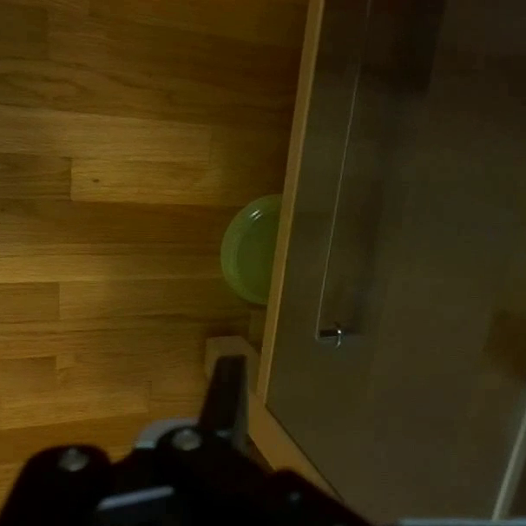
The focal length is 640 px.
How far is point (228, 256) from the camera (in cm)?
96.2
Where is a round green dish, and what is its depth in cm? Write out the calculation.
Pixel: (253, 226)
Edge pixels: (241, 296), (254, 200)
Apparent size = sqrt((254 - 241)^2 + (296 - 200)^2) = 97 px
Real size: about 15.1 cm
Distance from the camera = focal length * real size / apparent size = 640 * 15.1 / 97 = 99.6 cm
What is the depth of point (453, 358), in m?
0.50
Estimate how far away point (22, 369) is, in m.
0.89
